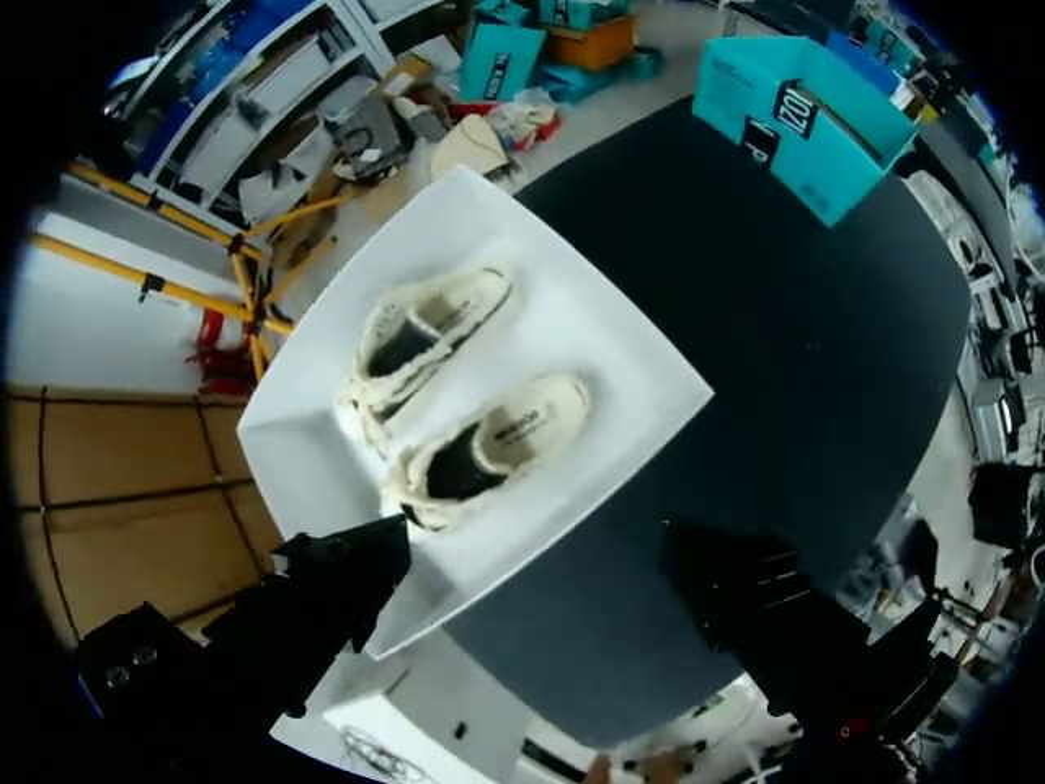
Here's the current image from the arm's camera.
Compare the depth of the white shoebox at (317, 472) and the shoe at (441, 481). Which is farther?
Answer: the white shoebox
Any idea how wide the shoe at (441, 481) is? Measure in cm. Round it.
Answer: around 7 cm
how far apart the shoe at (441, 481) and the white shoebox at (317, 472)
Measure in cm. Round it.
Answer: around 20 cm
